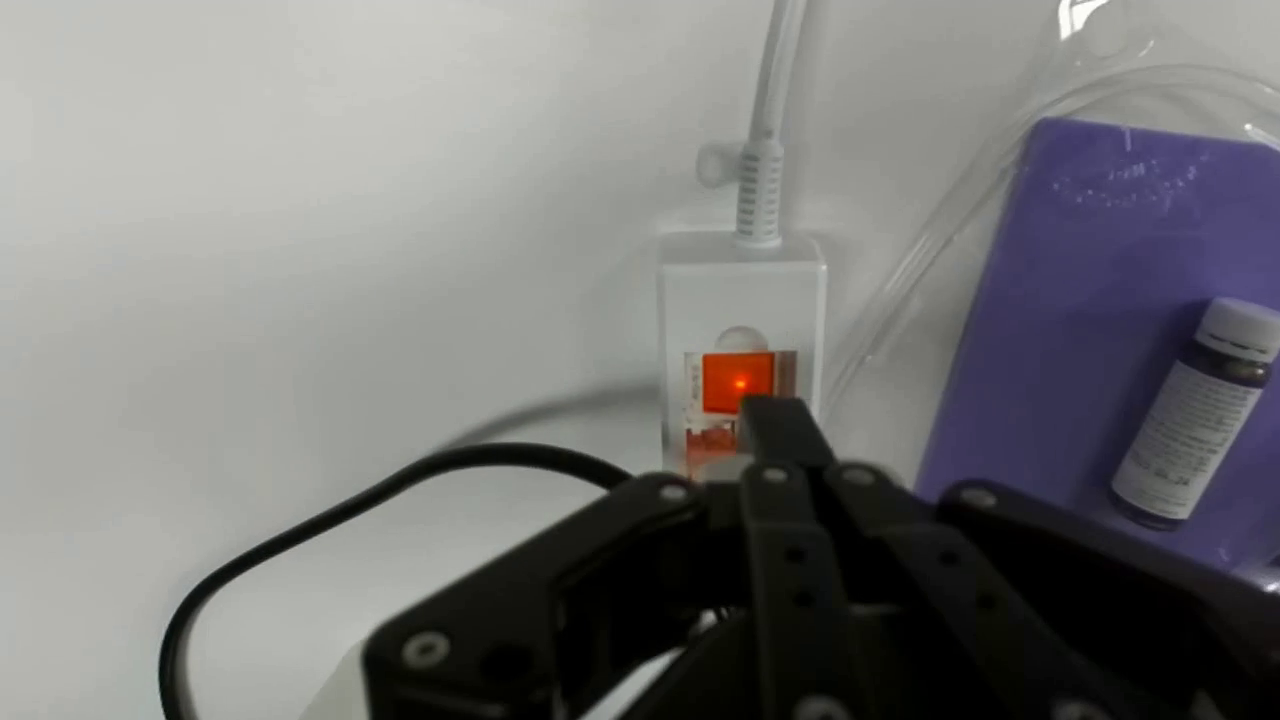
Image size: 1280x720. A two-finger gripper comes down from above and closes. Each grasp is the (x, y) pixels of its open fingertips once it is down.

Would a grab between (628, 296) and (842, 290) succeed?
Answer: Yes

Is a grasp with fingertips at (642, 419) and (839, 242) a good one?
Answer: Yes

